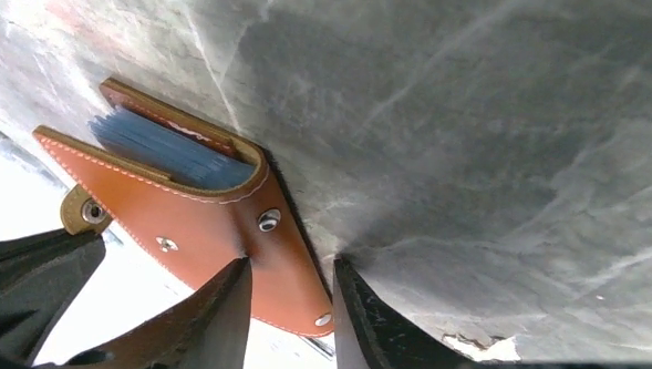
The z-distance from the camera to the point at 33,299 is 0.17m.
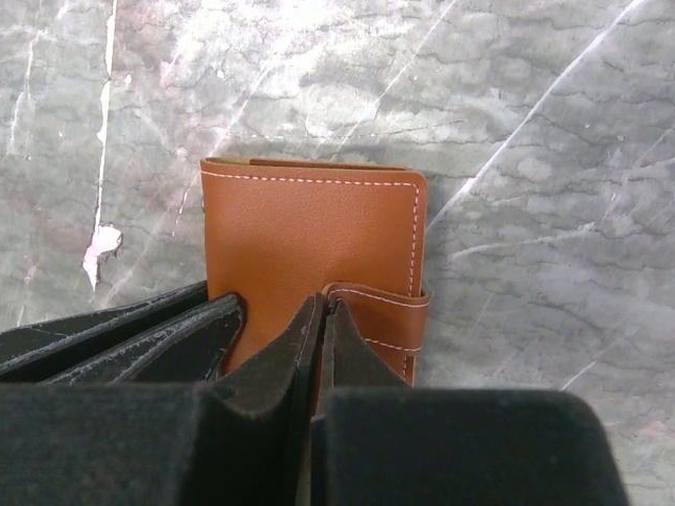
The z-distance from the camera to the point at 381,364 is 0.09m.
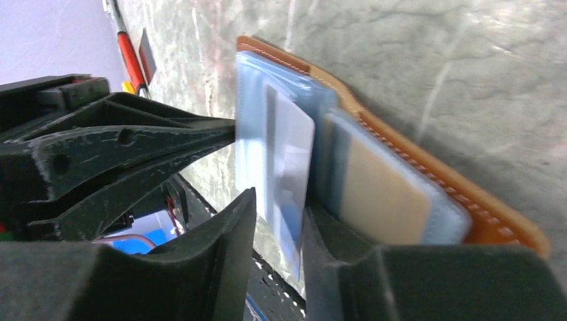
The z-distance from the camera to the point at 489,233 is 0.07m.
